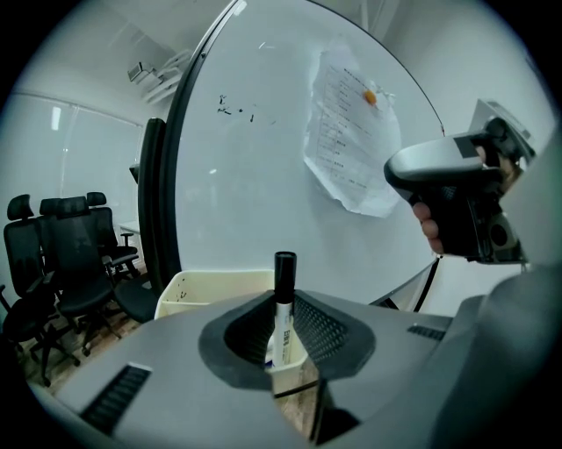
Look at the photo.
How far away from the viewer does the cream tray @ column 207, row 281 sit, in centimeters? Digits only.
13.5
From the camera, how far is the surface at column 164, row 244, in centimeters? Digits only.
11.7
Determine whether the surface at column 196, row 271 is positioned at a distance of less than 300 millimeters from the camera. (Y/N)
Y
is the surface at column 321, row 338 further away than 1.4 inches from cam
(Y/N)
Y
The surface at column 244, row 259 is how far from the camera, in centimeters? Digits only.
15.0
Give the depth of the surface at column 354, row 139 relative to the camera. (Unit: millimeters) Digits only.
168
